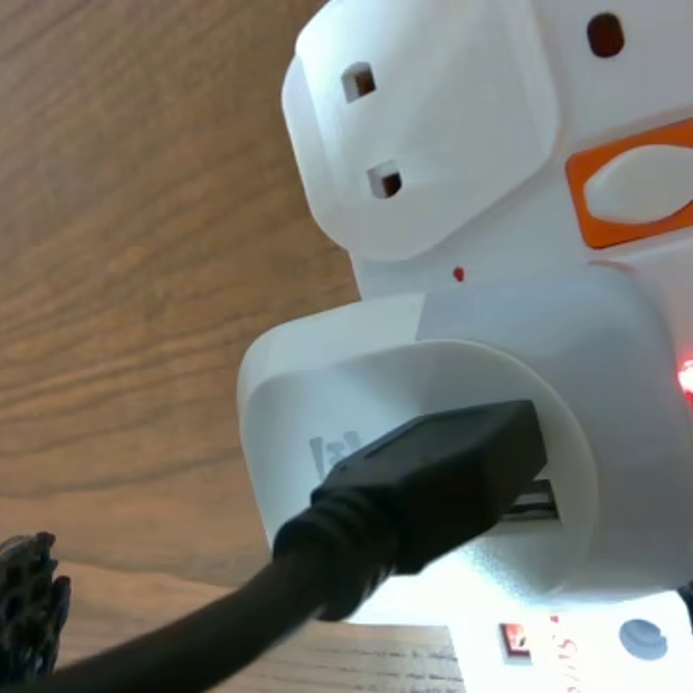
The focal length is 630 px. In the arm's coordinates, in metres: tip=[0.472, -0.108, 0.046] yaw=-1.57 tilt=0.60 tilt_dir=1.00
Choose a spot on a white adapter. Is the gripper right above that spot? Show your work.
White adapter: at (559, 343)
Where the gripper would land: (465, 470)
Offset right in the picture ≈ 0.031 m
Offset up in the picture ≈ 0.037 m
Picture right, in the arm's axes = (cos(yaw), sin(yaw)) = (cos(-1.57), sin(-1.57)) = (0.001, -1.000)
Picture up, in the arm's axes = (-sin(yaw), cos(yaw)) = (1.000, 0.001)
Move = offset right × picture right + offset up × picture up = 0.031 × (0.001, -1.000) + 0.037 × (1.000, 0.001) = (0.037, -0.031) m
New position = tip + move = (0.472, -0.108) + (0.037, -0.031) = (0.509, -0.139) m
Distance to move = √(0.037² + (-0.031)²) = 0.048 m
Lined up (within 0.02 m)? 0.048 ≥ 0.02, so no
